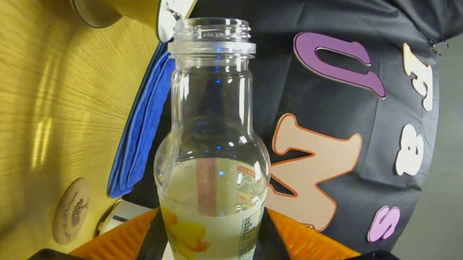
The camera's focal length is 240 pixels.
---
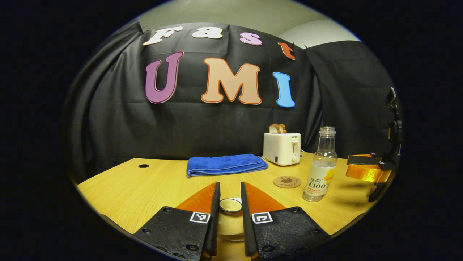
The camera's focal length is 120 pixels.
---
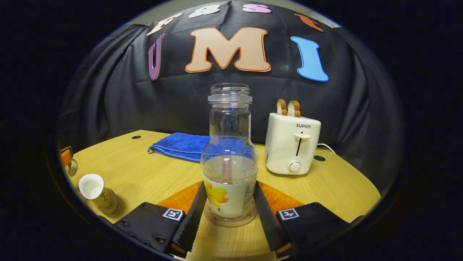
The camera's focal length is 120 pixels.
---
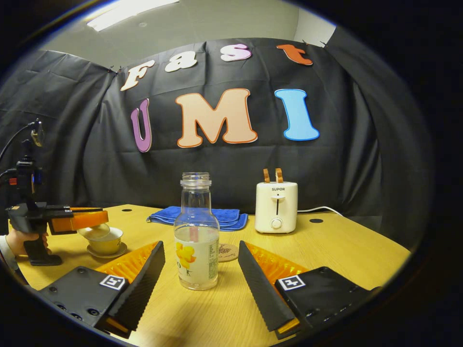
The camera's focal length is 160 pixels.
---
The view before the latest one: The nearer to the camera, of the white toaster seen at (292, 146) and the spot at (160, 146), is the white toaster seen at (292, 146).
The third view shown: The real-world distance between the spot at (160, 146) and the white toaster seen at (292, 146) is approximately 38.7 centimetres.
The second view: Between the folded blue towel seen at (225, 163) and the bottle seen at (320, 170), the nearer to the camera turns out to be the bottle.
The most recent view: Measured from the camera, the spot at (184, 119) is 67.9 centimetres away.
